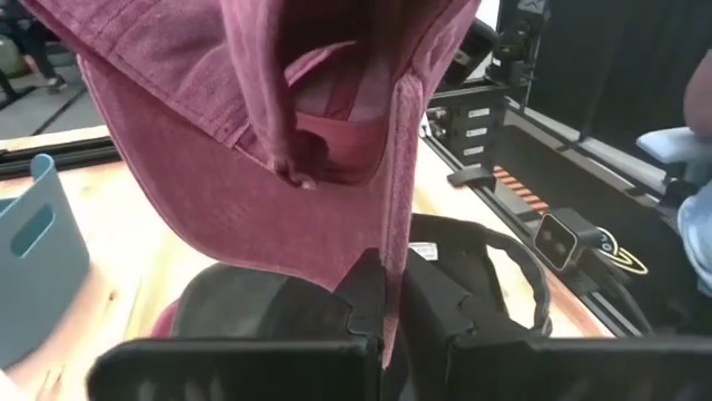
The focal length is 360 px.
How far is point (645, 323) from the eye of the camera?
0.281m

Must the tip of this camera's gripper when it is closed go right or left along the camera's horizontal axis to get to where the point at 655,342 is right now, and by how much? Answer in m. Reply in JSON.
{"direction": "right", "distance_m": 0.020}

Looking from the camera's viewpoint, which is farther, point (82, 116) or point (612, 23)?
point (82, 116)

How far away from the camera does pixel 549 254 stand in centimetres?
34.1

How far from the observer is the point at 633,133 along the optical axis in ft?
6.274

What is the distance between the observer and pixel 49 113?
10.722 ft

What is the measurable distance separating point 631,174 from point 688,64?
1.769 feet

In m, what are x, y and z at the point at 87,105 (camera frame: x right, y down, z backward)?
(-2.538, -0.924, -3.336)

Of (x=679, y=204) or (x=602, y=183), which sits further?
(x=602, y=183)

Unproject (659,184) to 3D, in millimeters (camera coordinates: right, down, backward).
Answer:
(1493, -98, -1766)

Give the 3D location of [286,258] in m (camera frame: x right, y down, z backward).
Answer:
(-0.031, 0.023, -0.153)

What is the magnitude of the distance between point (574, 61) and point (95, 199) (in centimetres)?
249.5

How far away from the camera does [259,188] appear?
0.148 m

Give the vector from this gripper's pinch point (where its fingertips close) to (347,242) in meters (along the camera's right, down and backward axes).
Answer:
(-0.014, -0.005, -0.027)

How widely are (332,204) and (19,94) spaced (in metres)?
5.093

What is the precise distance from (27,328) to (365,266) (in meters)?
0.362

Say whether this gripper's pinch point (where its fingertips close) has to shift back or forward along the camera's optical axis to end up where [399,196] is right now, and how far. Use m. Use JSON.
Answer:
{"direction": "back", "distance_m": 0.027}

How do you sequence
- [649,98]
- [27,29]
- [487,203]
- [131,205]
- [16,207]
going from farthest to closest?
[27,29] > [649,98] > [131,205] > [487,203] > [16,207]

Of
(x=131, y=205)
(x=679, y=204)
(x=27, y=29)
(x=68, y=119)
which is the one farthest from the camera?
(x=27, y=29)

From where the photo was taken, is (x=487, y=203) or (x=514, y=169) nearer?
(x=487, y=203)

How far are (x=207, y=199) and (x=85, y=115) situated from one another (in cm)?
384.1

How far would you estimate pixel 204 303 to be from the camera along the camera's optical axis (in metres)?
0.270

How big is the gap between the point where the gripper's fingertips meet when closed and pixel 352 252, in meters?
0.029

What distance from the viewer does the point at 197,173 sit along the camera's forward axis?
5.84 inches

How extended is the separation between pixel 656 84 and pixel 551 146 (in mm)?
591

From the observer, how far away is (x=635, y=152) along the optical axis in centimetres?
192.5

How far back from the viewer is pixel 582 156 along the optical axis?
2.099 meters
